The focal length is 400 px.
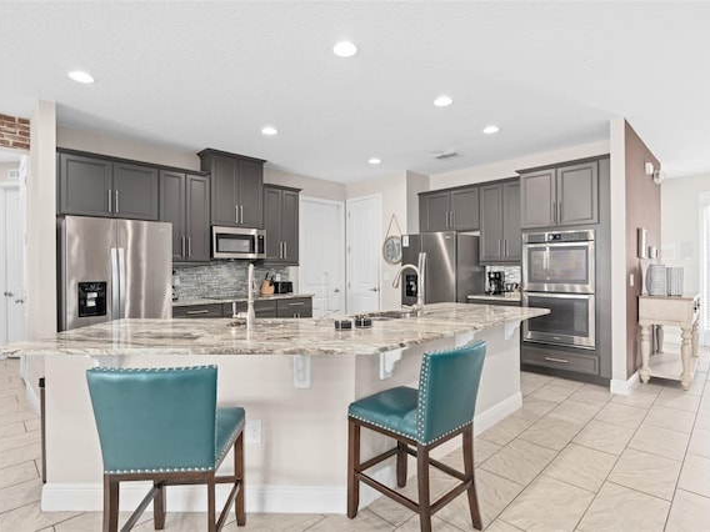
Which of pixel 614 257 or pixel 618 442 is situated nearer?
pixel 618 442

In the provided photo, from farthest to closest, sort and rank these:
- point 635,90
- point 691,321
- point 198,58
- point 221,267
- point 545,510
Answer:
point 221,267, point 691,321, point 635,90, point 198,58, point 545,510

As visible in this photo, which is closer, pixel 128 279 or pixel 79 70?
pixel 79 70

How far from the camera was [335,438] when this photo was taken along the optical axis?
207 centimetres

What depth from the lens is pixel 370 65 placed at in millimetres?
2782

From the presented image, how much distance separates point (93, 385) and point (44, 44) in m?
2.32

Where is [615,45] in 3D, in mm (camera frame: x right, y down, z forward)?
(1668, -1412, 2554)

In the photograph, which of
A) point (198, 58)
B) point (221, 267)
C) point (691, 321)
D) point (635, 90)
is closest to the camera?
point (198, 58)

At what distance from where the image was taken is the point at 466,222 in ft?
17.9

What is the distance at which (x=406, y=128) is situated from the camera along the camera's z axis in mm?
4049

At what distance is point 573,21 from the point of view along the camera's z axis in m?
2.30

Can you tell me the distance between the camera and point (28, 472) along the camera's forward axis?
2462mm

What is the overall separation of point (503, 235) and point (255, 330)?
12.8ft

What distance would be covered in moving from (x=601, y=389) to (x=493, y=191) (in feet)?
8.51

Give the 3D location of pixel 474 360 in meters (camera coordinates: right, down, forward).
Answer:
(0.55, 0.44, 1.85)

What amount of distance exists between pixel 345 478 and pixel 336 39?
2.55 metres

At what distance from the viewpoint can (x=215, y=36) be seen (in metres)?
2.43

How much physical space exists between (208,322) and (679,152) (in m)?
5.73

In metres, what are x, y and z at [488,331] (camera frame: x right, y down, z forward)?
(1.04, 0.51, 3.12)

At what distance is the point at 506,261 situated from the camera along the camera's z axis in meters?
5.06

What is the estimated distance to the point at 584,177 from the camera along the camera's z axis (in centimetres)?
421

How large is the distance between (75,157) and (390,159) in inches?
136

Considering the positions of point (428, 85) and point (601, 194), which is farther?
point (601, 194)
